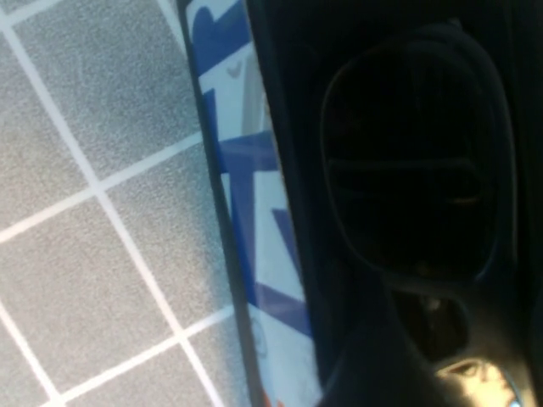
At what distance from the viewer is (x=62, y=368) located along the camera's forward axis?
146 millimetres

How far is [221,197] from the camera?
0.479 ft

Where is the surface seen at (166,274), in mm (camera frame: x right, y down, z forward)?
(-28, 19, 147)

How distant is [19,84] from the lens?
5.42 inches

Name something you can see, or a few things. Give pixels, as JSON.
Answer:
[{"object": "glasses", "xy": [407, 162]}]

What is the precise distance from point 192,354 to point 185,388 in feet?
0.035

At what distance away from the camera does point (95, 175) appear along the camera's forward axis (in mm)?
142

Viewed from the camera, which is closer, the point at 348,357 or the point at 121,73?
the point at 348,357

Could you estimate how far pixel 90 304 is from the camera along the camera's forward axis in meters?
0.145

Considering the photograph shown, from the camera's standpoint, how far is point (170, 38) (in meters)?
0.141

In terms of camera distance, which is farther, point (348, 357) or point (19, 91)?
point (19, 91)

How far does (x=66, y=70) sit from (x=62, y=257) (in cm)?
5.1

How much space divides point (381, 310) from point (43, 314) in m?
0.098

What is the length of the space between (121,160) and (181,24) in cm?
4.1

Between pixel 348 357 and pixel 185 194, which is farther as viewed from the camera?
pixel 185 194

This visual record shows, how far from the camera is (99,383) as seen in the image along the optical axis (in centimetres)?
14.8

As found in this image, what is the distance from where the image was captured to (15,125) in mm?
138

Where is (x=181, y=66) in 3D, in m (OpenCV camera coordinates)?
(-0.023, -0.039, 0.142)
